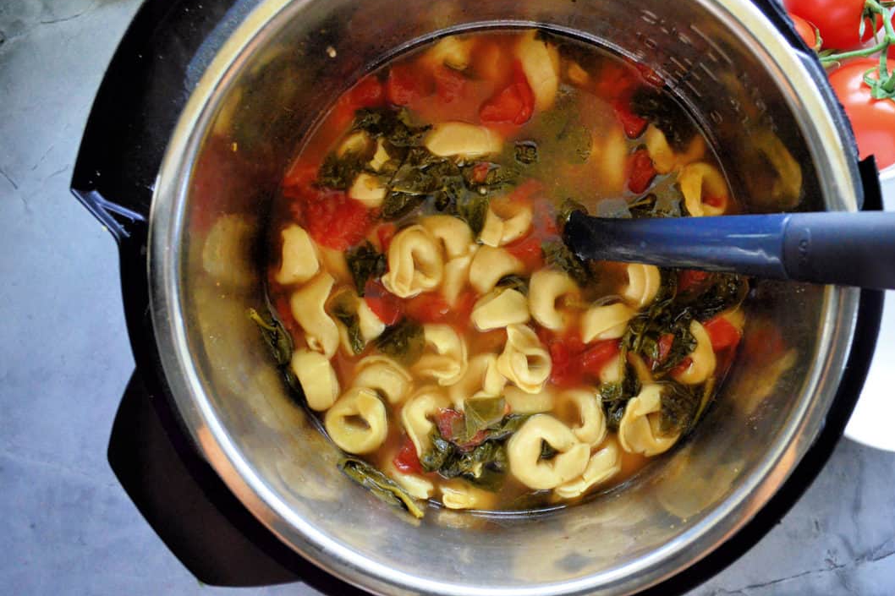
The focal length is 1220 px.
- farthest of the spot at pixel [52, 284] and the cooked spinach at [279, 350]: The spot at pixel [52, 284].
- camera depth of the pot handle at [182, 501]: 0.631m.
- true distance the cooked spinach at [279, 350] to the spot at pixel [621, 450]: 0.182m.
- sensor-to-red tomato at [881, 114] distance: 0.642m.
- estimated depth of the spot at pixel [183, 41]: 0.556m.
